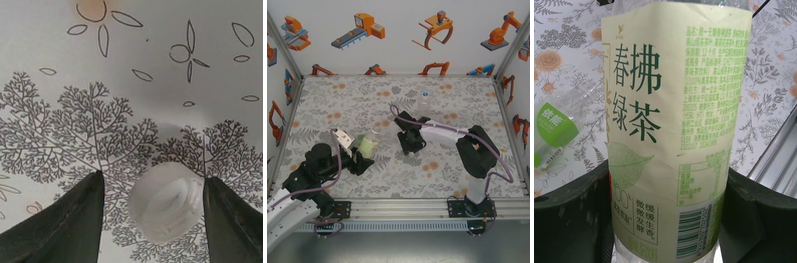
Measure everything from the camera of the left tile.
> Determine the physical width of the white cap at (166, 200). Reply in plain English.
Width-wise, the white cap at (166, 200) comes in at 3.1 centimetres.
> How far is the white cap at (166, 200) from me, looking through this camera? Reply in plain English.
The distance from the camera to the white cap at (166, 200) is 14.0 centimetres.
